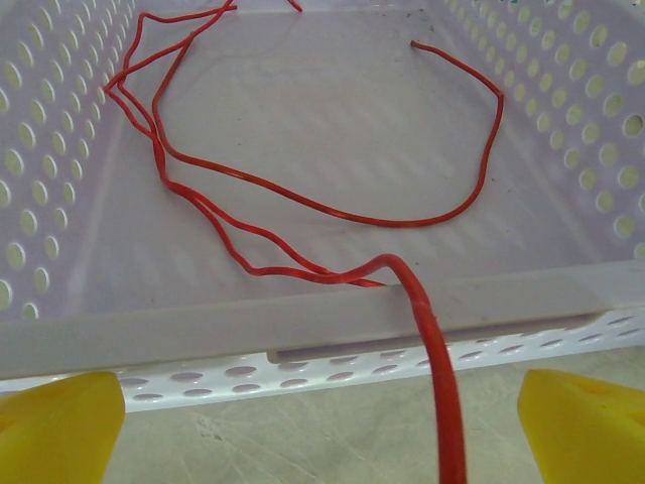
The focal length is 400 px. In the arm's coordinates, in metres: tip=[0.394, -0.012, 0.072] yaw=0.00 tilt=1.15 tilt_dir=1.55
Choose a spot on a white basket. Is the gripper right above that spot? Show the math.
White basket: at (318, 101)
Spot straight below the gripper: (320, 393)
Gap right in the image ≈ 0.004 m
Gap up in the image ≈ 0.198 m
Image right, in the arm's axes = (cos(yaw), sin(yaw)) = (cos(0.00), sin(0.00)) = (1.000, 0.000)
Image up, in the arm's axes = (-sin(yaw), cos(yaw)) = (0.000, 1.000)
Move = gap right × image right + gap up × image up = 0.004 × (1.000, 0.000) + 0.198 × (0.000, 1.000) = (0.004, 0.198) m
Target = tip + move = (0.394, -0.012) + (0.004, 0.198) = (0.398, 0.186) m
Distance to move = √(0.004² + 0.198²) = 0.198 m
Lined up (within 0.02 m)? 0.198 ≥ 0.02, so no
